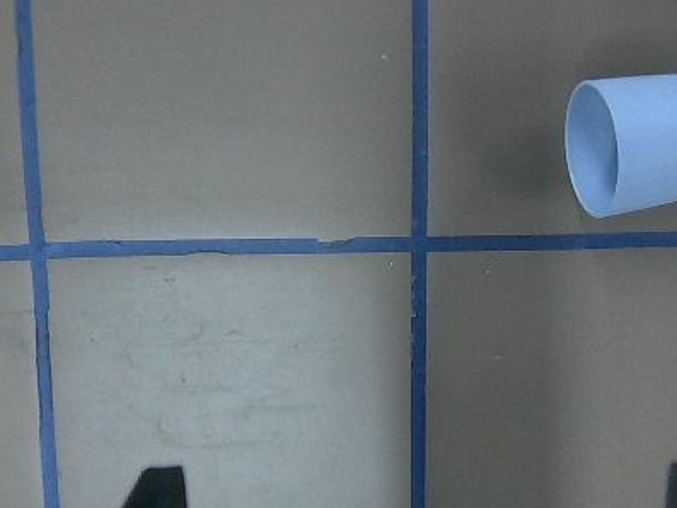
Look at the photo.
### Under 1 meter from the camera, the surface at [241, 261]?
Yes

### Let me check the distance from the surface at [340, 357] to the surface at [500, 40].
Around 0.221 meters

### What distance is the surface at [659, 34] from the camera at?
Around 0.487 meters

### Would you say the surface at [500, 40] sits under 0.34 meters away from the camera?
No

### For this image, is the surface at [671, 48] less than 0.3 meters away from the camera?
No

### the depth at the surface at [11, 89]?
Around 0.501 meters

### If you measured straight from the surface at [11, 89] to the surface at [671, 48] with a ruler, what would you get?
Around 0.405 meters

